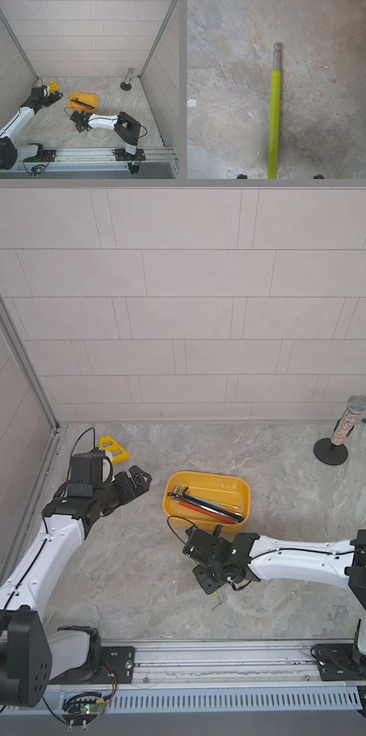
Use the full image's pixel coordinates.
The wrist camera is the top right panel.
1. Roughly how far is the surface at (204,115) from the surface at (268,30) in the actual scene? [millimeters] Roughly is fine.
Around 84 millimeters
2. Roughly how far is the surface at (357,119) from the surface at (212,155) in the actual scene? [millimeters] Roughly is fine.
Around 126 millimeters
3. Roughly how far is the surface at (223,111) from the surface at (236,172) in the actual scene? [millimeters] Roughly is fine.
Around 52 millimeters
4. Is the surface at (212,155) less than 260 millimeters out from the lens? (Y/N)
Y
5. What distance is the surface at (354,120) from the camera at? [millimeters] Roughly is fine.
Around 113 millimeters
6. the depth at the surface at (357,119)? [millimeters] Roughly is fine.
Around 113 millimeters
7. Please tell me the depth of the surface at (236,172) as seen from the camera. [millimeters] Roughly is fine.
Around 124 millimeters
8. Could you estimate how far the surface at (268,30) is from the camera? [millimeters] Roughly is fine.
Around 115 millimeters
